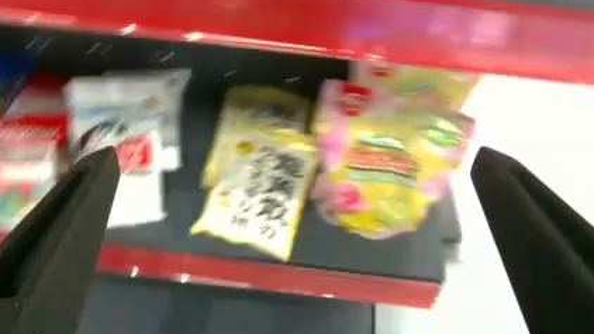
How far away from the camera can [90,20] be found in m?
0.260

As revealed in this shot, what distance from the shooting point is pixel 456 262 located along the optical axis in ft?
3.931

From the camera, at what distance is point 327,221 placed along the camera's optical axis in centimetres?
64.5

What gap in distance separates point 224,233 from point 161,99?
22.2 cm

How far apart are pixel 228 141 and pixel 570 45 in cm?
46.7

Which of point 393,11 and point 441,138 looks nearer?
point 393,11

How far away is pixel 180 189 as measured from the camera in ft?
2.094

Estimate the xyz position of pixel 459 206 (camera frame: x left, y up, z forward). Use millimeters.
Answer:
(-428, -107, 1274)

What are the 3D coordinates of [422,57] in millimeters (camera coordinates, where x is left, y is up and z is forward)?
(-70, 62, 271)

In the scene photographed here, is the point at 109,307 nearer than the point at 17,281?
No

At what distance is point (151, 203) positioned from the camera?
0.605m

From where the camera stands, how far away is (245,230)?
23.45 inches

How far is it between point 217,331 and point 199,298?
8.2 centimetres

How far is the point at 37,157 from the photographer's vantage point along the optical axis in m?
0.599

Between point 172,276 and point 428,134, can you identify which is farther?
point 172,276

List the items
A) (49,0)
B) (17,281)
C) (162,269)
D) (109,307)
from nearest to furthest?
(17,281) → (49,0) → (162,269) → (109,307)

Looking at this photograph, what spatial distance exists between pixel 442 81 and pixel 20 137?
558 millimetres

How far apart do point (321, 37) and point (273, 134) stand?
413 millimetres

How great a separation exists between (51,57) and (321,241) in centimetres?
52.4

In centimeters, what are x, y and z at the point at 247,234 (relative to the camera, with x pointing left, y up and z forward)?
(6.6, -8.8, 59.4)

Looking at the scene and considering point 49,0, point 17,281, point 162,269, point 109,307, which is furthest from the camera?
point 109,307

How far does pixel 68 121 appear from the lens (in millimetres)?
631

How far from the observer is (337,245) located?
0.629 metres
